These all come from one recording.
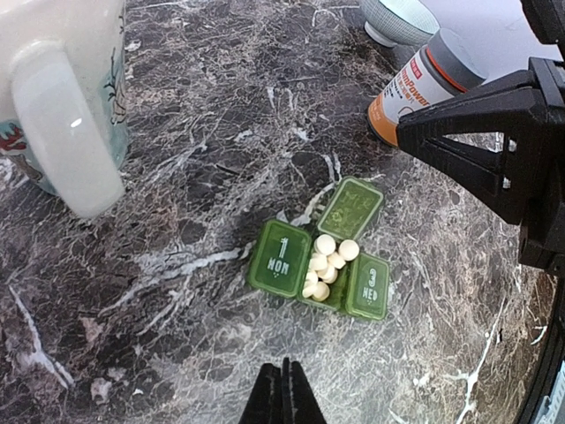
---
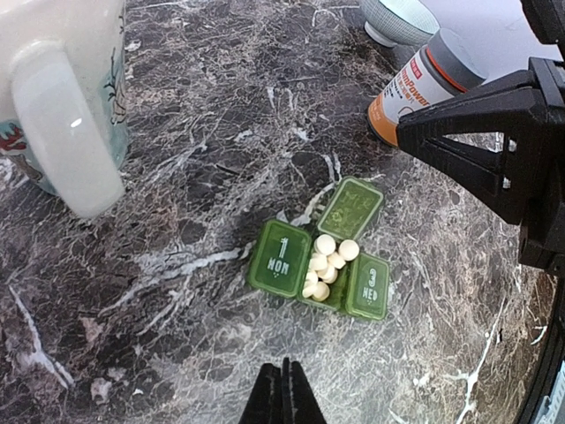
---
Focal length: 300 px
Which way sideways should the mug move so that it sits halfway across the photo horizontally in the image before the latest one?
Right.
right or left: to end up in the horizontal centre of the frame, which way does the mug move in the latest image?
Right.
